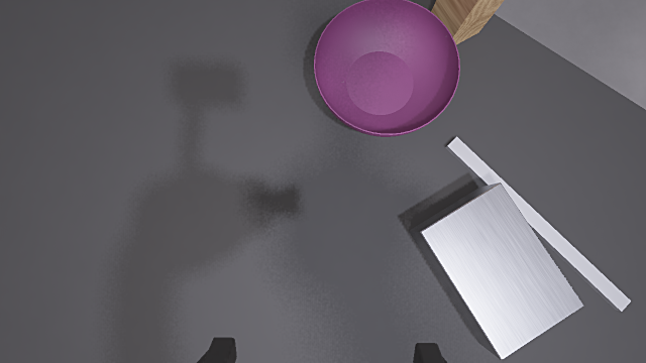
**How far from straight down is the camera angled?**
About 8 deg

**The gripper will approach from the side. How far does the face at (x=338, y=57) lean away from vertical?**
About 54 deg

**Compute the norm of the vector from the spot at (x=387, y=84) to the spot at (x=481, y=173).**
About 12.8 cm

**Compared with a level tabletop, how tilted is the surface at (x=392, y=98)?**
About 0 deg

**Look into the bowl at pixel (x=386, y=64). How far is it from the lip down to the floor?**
About 3.9 cm

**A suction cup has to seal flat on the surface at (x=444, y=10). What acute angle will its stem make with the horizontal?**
About 0 deg

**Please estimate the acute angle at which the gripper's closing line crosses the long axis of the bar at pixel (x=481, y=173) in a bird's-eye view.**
About 45 deg

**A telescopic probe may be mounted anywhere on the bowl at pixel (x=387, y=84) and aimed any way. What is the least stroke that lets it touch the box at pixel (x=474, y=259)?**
About 7.5 cm

